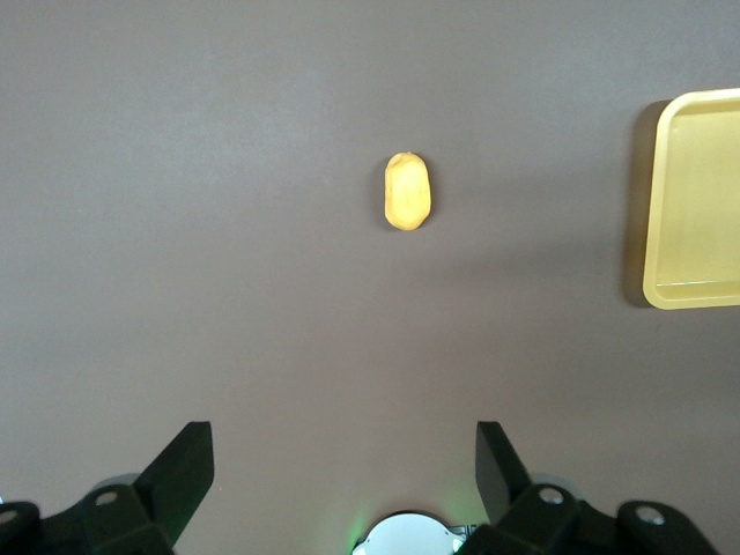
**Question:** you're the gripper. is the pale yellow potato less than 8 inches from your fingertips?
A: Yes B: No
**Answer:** B: No

